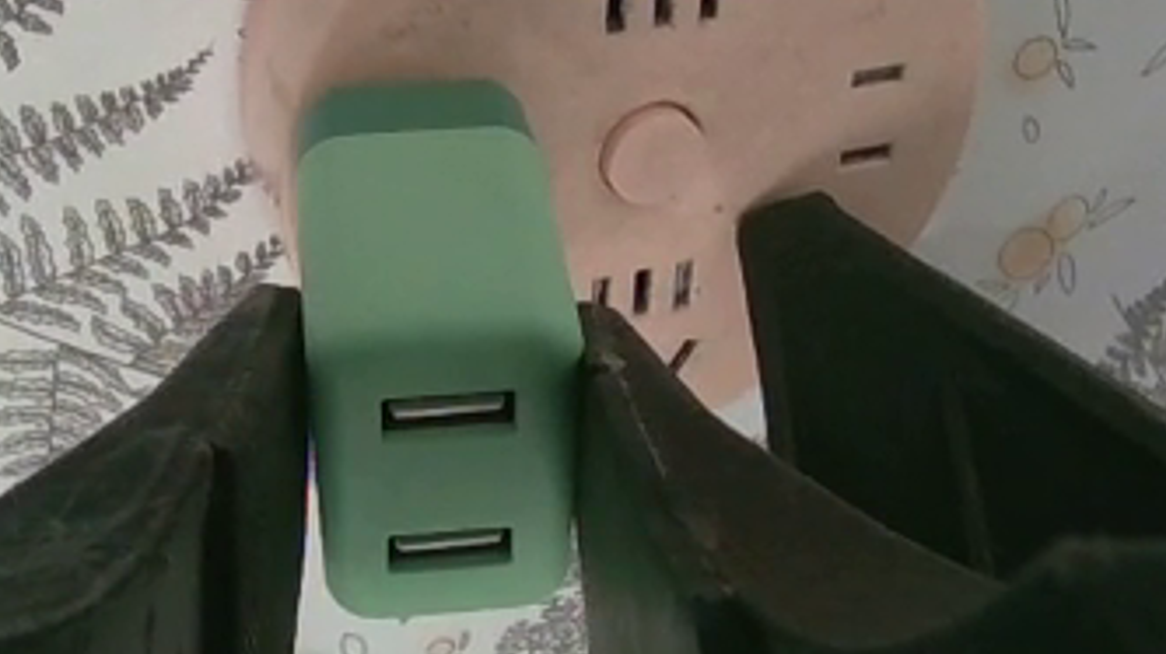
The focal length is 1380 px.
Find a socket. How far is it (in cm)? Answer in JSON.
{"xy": [667, 22], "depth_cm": 17.1}
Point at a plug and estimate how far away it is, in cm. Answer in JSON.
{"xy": [428, 253], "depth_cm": 13.6}
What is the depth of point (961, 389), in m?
0.167
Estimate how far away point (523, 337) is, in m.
0.130
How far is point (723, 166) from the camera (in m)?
0.185
